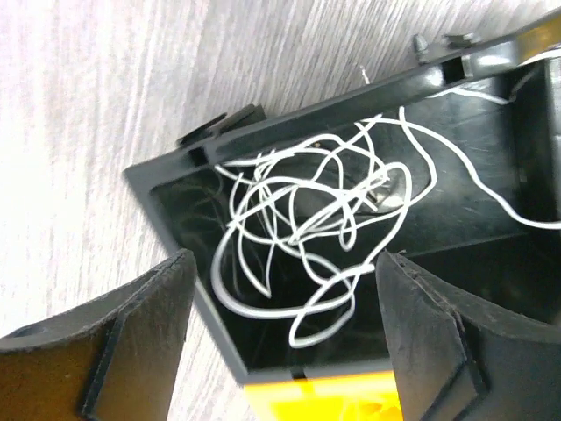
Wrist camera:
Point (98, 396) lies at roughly 73 mm from the camera.
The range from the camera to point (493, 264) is 188 mm.
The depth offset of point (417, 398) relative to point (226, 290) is -79 mm.
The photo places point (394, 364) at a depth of 123 mm.
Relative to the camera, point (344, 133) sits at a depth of 192 mm.
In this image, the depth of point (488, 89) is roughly 172 mm.
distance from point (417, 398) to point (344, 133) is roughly 129 mm
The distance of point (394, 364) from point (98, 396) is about 89 mm.
